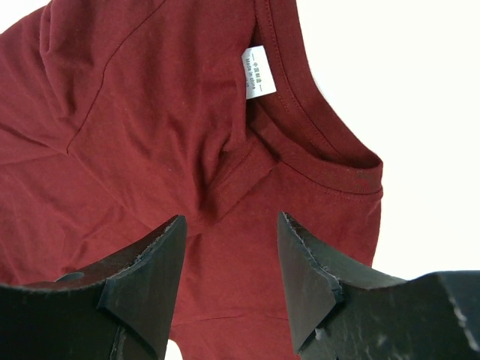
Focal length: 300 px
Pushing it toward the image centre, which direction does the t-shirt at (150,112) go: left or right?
Right.
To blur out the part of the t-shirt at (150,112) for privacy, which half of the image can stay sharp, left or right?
Right.
